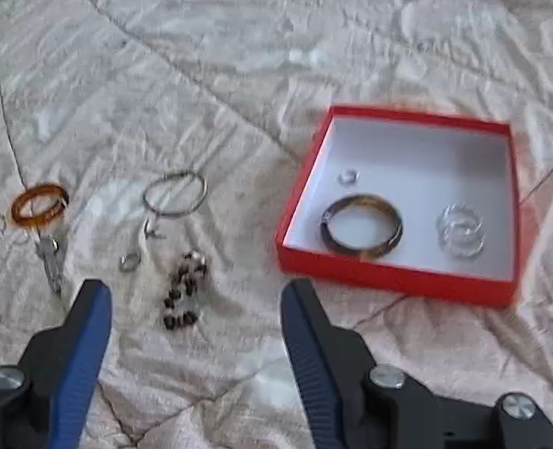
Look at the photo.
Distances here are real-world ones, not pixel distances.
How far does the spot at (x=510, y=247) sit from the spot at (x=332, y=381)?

I'd say 0.353 meters.

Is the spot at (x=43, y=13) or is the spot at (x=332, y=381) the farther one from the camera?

The spot at (x=43, y=13) is farther.

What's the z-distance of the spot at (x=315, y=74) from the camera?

That's 0.613 meters.

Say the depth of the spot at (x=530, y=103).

It's roughly 0.499 meters from the lens.

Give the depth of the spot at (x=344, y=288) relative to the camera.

Around 0.384 meters.

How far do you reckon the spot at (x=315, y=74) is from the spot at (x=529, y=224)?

The distance is about 0.358 meters.

